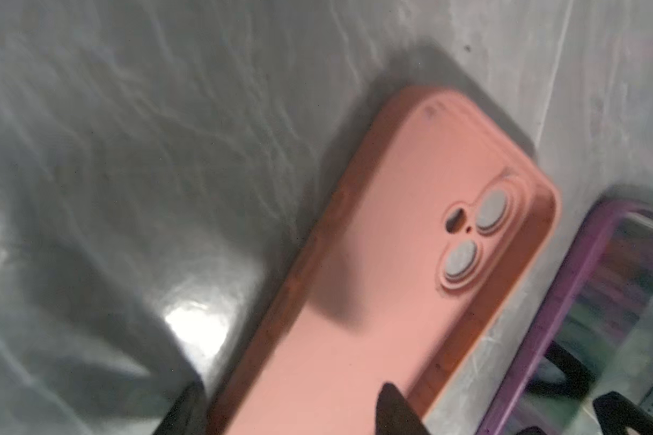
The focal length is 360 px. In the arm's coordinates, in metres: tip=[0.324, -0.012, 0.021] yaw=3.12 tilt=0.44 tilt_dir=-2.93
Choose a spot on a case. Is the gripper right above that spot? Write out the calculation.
Case: pixel (356, 320)
Where the gripper would land: (276, 381)
Offset right in the image ~ 0.026 m
Offset up in the image ~ 0.012 m
Image right, in the arm's axes = (cos(yaw), sin(yaw)) = (cos(3.12), sin(3.12)) = (-1.000, 0.022)
Image up, in the arm's axes = (-sin(yaw), cos(yaw)) = (-0.022, -1.000)
Move = offset right * image right + offset up * image up = 0.026 * (-1.000, 0.022) + 0.012 * (-0.022, -1.000) = (-0.026, -0.011) m
Target = tip + move = (0.324, -0.012) + (-0.026, -0.011) = (0.298, -0.023) m
Distance to move = sqrt((-0.026)**2 + (-0.011)**2) = 0.028 m
Lined up (within 0.02 m)? 0.028 >= 0.02, so no
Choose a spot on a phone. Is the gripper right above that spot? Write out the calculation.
Phone: pixel (591, 299)
Where the gripper would land: (276, 381)
Offset right in the image ~ 0.153 m
Offset up in the image ~ -0.017 m (measured parallel to the ground, though from here the point appears above the landing spot)
Image right, in the arm's axes = (cos(yaw), sin(yaw)) = (cos(3.12), sin(3.12)) = (-1.000, 0.022)
Image up, in the arm's axes = (-sin(yaw), cos(yaw)) = (-0.022, -1.000)
Move = offset right * image right + offset up * image up = 0.153 * (-1.000, 0.022) + (-0.017) * (-0.022, -1.000) = (-0.153, 0.020) m
Target = tip + move = (0.324, -0.012) + (-0.153, 0.020) = (0.171, 0.008) m
Distance to move = sqrt((-0.153)**2 + 0.020**2) = 0.154 m
Lined up (within 0.02 m)? 0.154 >= 0.02, so no
